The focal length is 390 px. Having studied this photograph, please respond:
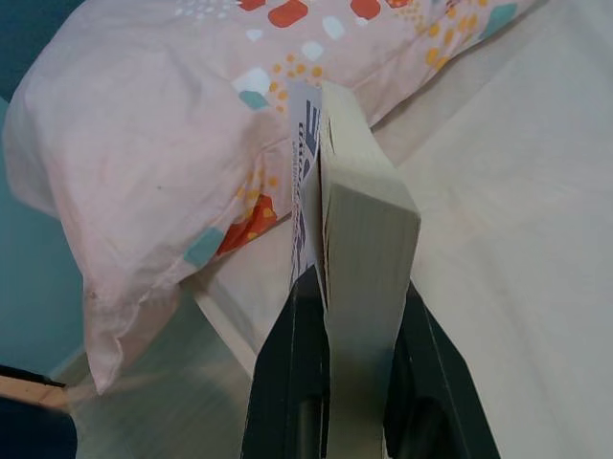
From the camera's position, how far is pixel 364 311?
0.223ft

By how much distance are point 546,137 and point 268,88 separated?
0.257 meters

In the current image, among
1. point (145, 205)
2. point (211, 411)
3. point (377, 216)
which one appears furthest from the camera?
point (211, 411)

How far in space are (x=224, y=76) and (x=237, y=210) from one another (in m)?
0.104

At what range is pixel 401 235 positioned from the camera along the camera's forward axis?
6.4 centimetres

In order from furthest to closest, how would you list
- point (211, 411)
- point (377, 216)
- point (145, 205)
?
point (211, 411)
point (145, 205)
point (377, 216)

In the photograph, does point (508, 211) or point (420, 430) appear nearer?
point (420, 430)

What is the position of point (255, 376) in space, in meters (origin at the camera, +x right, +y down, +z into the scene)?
(-0.009, 0.026, 0.066)

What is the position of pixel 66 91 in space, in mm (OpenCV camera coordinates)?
(-194, -109, 311)

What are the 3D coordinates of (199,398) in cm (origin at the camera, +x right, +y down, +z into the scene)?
(-23.5, 37.6, 84.6)

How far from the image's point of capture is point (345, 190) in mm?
62

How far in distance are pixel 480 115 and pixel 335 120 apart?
34.8 centimetres

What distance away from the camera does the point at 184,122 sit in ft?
0.949

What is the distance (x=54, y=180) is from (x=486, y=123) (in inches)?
15.23

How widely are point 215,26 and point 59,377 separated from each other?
90.9 centimetres

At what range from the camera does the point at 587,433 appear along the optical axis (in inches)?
9.10

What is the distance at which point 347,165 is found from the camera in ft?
0.230

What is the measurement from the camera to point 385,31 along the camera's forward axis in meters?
0.332

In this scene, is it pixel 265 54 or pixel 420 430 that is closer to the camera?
pixel 420 430

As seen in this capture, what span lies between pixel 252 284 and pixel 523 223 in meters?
0.234

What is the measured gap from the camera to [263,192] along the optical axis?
0.315 m

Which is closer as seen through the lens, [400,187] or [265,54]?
[400,187]

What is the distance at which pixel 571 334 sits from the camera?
26.1 cm
